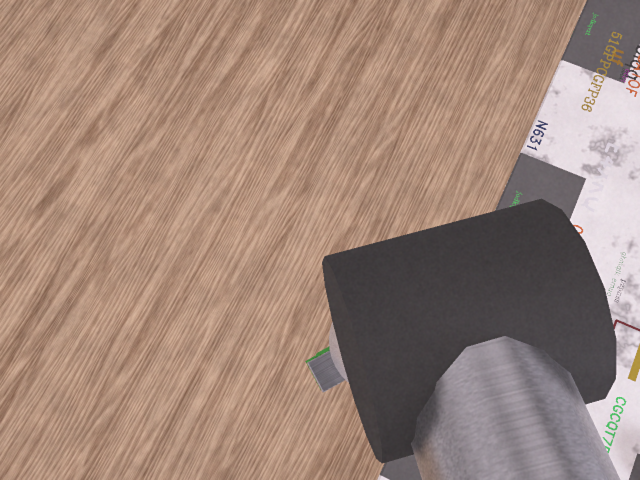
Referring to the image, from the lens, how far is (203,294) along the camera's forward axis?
1791 mm

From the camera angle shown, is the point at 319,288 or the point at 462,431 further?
the point at 319,288

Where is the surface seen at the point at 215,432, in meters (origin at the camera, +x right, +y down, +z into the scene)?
(-0.210, 0.386, 1.682)

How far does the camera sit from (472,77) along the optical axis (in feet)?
6.521

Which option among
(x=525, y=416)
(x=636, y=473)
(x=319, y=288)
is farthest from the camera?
(x=319, y=288)

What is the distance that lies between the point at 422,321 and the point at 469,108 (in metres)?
1.741

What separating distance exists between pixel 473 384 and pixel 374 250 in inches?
2.42

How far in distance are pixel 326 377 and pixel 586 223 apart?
0.473 m

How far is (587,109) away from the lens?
901 mm

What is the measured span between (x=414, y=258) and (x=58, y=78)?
1872 mm

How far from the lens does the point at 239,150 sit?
1.921m

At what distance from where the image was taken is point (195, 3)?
6.813 feet

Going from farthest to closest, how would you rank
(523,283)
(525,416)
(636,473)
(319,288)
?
(319,288) > (636,473) > (523,283) > (525,416)

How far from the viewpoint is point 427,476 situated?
274 millimetres

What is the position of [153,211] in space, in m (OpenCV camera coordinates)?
(-0.371, -0.063, 1.866)

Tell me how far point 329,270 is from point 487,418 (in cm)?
7.9

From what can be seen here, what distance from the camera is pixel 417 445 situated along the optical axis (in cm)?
28.2

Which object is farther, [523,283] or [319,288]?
[319,288]

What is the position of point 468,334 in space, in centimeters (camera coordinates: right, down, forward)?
(4.9, 3.1, 27.6)

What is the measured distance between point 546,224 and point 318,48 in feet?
5.872

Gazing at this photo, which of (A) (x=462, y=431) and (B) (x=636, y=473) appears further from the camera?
(B) (x=636, y=473)

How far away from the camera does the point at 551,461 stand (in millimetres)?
249

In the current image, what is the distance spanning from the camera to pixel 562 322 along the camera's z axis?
279 mm
